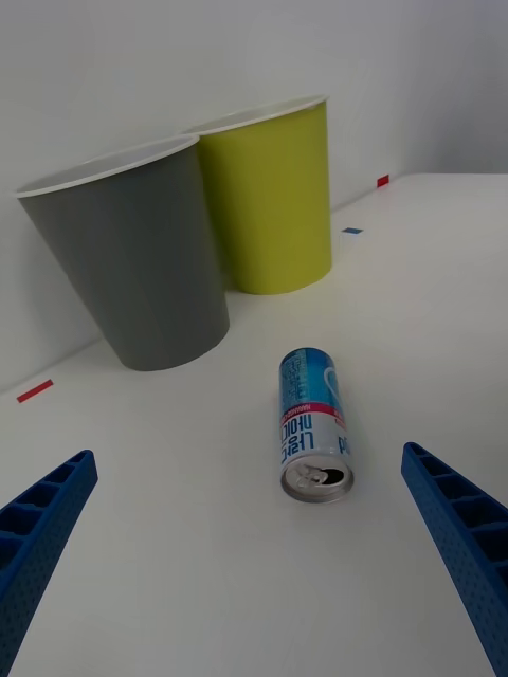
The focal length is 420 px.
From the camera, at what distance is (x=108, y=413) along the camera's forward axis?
461mm

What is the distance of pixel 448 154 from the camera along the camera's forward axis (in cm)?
101.7

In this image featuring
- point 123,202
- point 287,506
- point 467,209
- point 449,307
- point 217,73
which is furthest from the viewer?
point 467,209

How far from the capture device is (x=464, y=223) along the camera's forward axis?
65.8 cm

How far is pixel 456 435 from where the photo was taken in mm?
319

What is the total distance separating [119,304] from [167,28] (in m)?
0.39

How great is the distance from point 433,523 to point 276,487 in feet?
0.68

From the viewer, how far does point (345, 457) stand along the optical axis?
28.3 cm

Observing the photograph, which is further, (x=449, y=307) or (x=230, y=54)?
(x=230, y=54)

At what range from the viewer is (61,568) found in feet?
1.00

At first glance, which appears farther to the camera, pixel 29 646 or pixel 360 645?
pixel 29 646

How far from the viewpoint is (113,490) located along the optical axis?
360 millimetres

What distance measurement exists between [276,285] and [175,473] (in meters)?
0.33

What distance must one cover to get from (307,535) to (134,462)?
18.0 centimetres

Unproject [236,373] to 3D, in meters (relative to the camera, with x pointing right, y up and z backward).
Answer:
(-0.018, -0.037, -0.464)

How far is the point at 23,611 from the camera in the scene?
0.327ft

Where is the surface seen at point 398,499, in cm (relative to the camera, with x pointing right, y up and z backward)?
(10.0, -10.9, -28.5)

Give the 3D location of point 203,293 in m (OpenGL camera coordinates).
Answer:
(-0.057, 0.055, -0.483)

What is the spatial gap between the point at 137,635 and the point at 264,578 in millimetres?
83

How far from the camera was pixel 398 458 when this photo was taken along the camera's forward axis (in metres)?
0.31

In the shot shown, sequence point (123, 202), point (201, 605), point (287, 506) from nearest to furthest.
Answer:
point (201, 605) → point (287, 506) → point (123, 202)

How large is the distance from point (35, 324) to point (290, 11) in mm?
613

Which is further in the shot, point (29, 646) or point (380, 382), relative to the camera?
point (380, 382)
